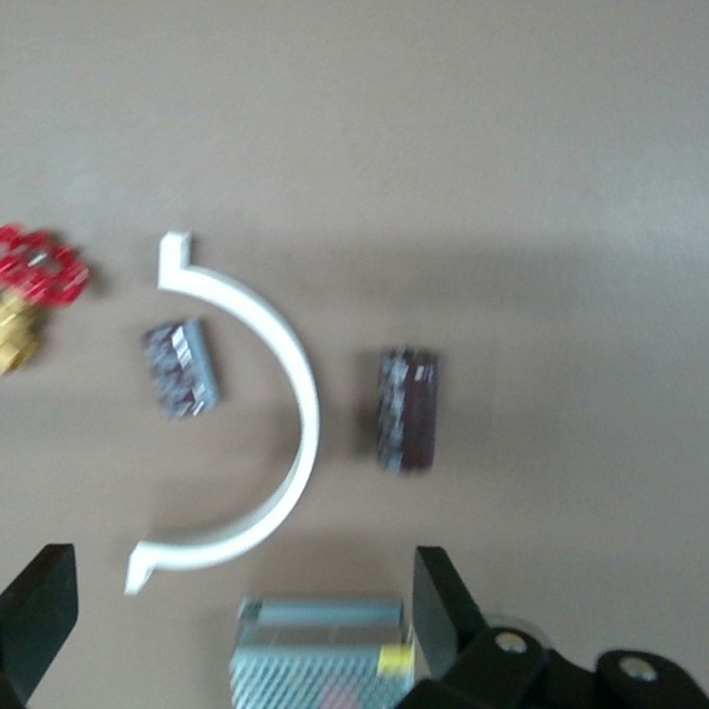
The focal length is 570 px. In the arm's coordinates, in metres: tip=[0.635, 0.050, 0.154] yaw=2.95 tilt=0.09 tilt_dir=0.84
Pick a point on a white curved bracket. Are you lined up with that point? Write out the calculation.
White curved bracket: pixel (209, 547)
Spot straight below the gripper: (275, 425)
Gap right in the picture ≈ -0.038 m
Gap up in the picture ≈ -0.066 m
Picture right, in the arm's axes = (cos(yaw), sin(yaw)) = (cos(2.95), sin(2.95)) = (-0.982, 0.190)
Picture up, in the arm's axes = (-sin(yaw), cos(yaw)) = (-0.190, -0.982)
Move = gap right * picture right + gap up * picture up = -0.038 * (-0.982, 0.190) + (-0.066) * (-0.190, -0.982) = (0.050, 0.058) m
Target = tip + move = (0.635, 0.050) + (0.050, 0.058) = (0.685, 0.108) m
Length of the move = sqrt(0.050^2 + 0.058^2) = 0.077 m
Lined up (within 0.02 m)? 0.077 >= 0.02, so no
